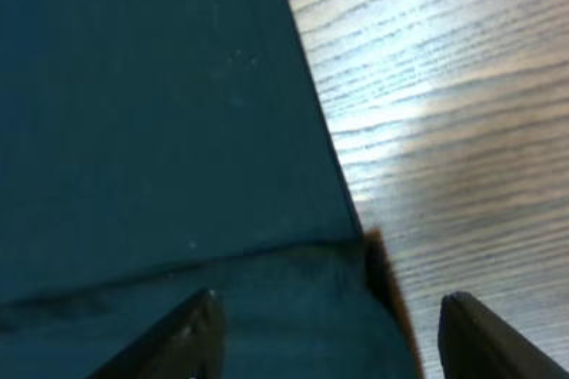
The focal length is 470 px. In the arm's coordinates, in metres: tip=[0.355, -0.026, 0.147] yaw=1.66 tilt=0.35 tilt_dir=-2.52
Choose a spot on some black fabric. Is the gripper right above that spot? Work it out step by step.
Black fabric: at (103, 146)
Going straight down, the gripper lands at: (385, 175)
Offset right in the picture ≈ -0.170 m
Offset up in the picture ≈ 0.009 m
Picture right, in the arm's axes = (cos(yaw), sin(yaw)) = (cos(1.66), sin(1.66)) = (-0.089, 0.996)
Picture up, in the arm's axes = (-sin(yaw), cos(yaw)) = (-0.996, -0.089)
Move = offset right × picture right + offset up × picture up = -0.170 × (-0.089, 0.996) + 0.009 × (-0.996, -0.089) = (0.006, -0.170) m
Target = tip + move = (0.355, -0.026) + (0.006, -0.170) = (0.361, -0.196) m
Distance to move = √(0.006² + (-0.170)²) = 0.170 m
Lined up (within 0.02 m)? 0.170 ≥ 0.02, so no
